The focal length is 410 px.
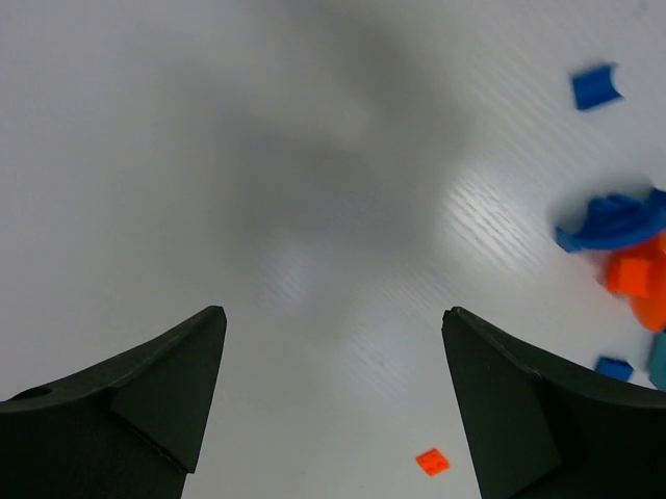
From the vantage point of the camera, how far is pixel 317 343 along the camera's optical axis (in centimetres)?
24.7

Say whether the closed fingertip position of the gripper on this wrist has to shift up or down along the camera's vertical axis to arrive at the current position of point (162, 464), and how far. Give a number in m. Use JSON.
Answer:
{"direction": "down", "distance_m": 0.028}

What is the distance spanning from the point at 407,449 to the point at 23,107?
30.2cm

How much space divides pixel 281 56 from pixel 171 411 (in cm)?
16.3

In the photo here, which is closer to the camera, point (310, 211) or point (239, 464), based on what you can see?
point (310, 211)

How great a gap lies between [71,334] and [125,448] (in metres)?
0.231

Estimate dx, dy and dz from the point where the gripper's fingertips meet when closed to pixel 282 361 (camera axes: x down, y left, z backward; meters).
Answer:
(0.045, 0.033, -0.106)

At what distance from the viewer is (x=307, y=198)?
21.7 centimetres

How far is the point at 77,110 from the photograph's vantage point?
21.4 cm

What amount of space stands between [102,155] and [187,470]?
0.180 meters

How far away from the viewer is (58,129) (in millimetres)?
219

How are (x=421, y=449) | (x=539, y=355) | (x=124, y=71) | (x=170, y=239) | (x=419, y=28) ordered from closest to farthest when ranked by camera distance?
(x=539, y=355) → (x=419, y=28) → (x=124, y=71) → (x=170, y=239) → (x=421, y=449)

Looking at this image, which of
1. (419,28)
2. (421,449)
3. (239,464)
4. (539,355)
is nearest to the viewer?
(539,355)

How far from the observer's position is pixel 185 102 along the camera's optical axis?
0.677ft

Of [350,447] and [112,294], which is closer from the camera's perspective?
[112,294]

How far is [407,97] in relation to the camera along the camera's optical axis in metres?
0.194

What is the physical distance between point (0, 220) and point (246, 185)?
0.512 feet

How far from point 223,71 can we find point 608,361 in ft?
0.848

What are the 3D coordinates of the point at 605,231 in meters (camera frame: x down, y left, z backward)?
(-0.011, -0.122, -0.187)

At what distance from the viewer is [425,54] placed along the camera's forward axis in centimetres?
18.7

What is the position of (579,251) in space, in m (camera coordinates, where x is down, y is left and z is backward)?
(-0.002, -0.124, -0.211)

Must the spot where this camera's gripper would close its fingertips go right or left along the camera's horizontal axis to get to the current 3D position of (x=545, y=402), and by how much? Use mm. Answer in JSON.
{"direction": "right", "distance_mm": 42}

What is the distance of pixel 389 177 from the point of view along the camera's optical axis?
20.8 centimetres

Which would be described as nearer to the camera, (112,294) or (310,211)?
(310,211)

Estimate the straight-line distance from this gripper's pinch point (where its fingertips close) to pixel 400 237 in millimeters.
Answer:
84

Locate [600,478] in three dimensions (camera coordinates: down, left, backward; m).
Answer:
(0.035, -0.041, -0.063)

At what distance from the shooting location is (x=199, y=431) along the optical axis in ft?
0.396
